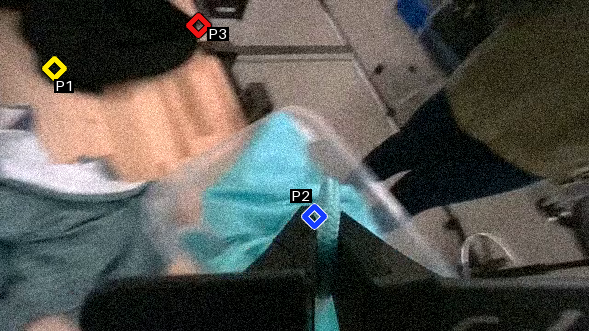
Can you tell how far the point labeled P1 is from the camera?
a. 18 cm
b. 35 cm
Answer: b
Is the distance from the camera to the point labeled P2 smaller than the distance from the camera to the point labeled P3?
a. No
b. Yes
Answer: b
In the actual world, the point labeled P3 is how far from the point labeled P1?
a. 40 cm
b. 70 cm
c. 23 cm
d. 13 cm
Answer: c
